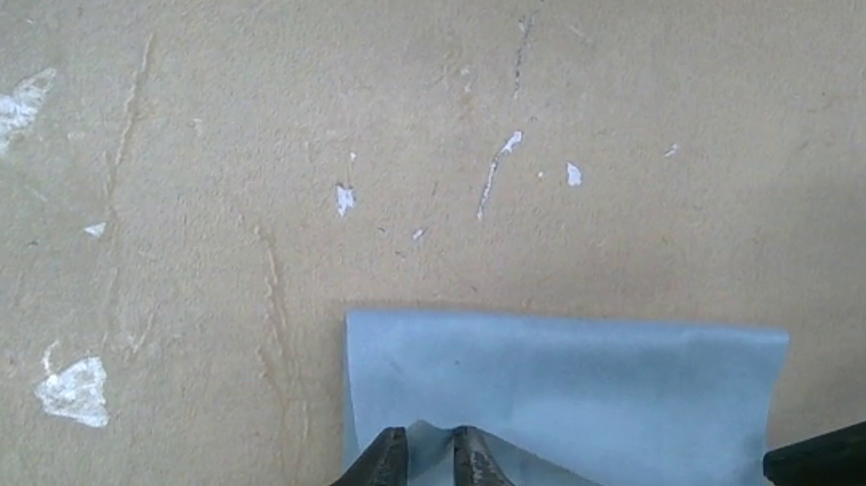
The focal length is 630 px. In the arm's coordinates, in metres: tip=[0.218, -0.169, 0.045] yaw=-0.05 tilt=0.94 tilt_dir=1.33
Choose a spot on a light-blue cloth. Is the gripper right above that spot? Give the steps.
Light-blue cloth: pixel (615, 417)
Spot straight below the gripper: (407, 431)
Offset right in the picture ≈ 0.063 m
Offset up in the picture ≈ 0.003 m
Picture right, in the arm's axes = (cos(yaw), sin(yaw)) = (cos(-0.05), sin(-0.05)) = (0.999, -0.050)
Picture up, in the arm's axes = (-sin(yaw), cos(yaw)) = (0.050, 0.999)
Move = offset right * picture right + offset up * picture up = 0.063 * (0.999, -0.050) + 0.003 * (0.050, 0.999) = (0.063, 0.000) m
New position = tip + move = (0.218, -0.169) + (0.063, 0.000) = (0.281, -0.169) m
Distance to move = sqrt(0.063^2 + 0.000^2) = 0.063 m
Lined up (within 0.02 m)? 0.063 >= 0.02, so no
